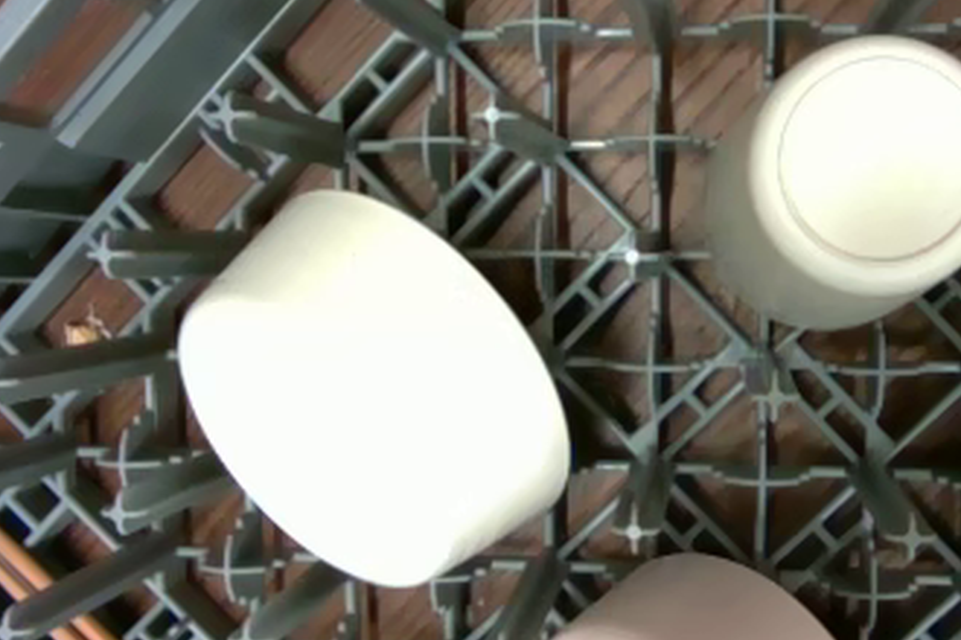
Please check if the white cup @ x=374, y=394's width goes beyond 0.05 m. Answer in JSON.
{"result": true}
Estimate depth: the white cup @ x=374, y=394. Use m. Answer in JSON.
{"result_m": 0.232}
